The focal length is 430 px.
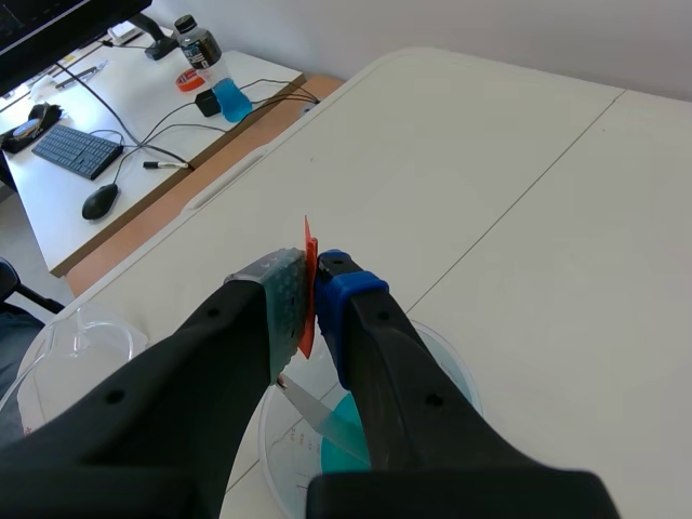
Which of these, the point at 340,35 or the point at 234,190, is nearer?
the point at 234,190

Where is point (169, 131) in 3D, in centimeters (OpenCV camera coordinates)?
(-44.7, -30.7, 102.5)

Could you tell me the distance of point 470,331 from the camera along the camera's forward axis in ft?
0.904

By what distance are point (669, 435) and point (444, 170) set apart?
0.241 meters

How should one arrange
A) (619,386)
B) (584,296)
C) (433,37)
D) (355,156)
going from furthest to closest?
(433,37), (355,156), (584,296), (619,386)

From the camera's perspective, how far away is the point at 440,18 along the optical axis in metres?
0.619

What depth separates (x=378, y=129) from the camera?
0.427 meters

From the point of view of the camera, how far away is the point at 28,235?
7.693ft

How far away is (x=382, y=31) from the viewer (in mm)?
731

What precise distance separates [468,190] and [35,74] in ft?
4.116

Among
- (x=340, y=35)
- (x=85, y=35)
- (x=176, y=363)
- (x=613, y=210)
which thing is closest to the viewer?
(x=176, y=363)

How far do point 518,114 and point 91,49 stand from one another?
1846mm

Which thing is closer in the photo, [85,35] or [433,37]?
[433,37]

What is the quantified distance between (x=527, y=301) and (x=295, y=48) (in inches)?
35.82

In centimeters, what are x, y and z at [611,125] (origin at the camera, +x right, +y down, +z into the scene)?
(20.9, -10.6, 33.8)

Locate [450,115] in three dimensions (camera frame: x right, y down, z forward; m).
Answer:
(0.094, -0.137, 0.407)

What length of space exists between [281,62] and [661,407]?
1.096 meters

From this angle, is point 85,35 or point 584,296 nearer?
point 584,296

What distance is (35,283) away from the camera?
6.685 ft

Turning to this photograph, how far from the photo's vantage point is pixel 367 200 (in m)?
0.374

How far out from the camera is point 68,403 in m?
0.337

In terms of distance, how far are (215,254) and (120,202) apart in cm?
64.1

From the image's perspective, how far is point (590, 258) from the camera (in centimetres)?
27.9
